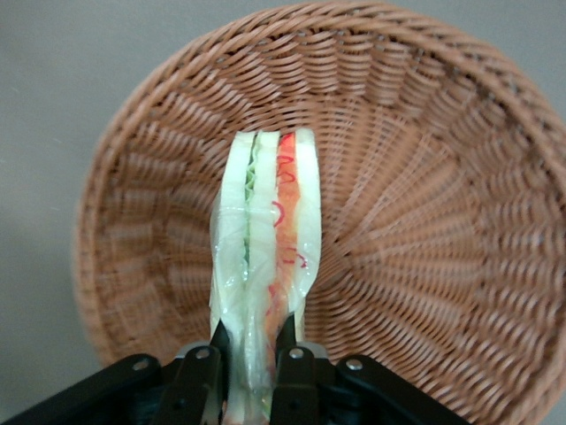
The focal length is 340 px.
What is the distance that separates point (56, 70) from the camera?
24.3cm

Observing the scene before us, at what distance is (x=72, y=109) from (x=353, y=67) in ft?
0.654

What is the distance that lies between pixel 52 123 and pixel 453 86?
26.8cm

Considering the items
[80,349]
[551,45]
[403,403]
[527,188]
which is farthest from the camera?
[80,349]

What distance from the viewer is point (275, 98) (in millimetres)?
221

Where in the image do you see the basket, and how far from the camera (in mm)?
(424,222), 224 mm

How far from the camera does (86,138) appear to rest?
24.8 centimetres

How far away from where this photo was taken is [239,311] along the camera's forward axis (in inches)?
5.39

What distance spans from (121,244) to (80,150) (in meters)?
0.087

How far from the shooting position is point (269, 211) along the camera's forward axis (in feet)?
0.530

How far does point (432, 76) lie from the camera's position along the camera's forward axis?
18.5 centimetres

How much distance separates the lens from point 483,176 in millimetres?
210

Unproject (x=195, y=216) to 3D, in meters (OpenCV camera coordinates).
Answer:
(-0.063, 0.000, 0.238)

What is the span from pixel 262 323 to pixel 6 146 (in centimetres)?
24.9

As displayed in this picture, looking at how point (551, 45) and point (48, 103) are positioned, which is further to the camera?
point (48, 103)

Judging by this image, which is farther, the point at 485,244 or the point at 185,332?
the point at 185,332

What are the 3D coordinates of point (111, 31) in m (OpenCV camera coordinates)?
(-0.121, -0.129, 0.237)

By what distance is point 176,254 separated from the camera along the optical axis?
0.242 meters
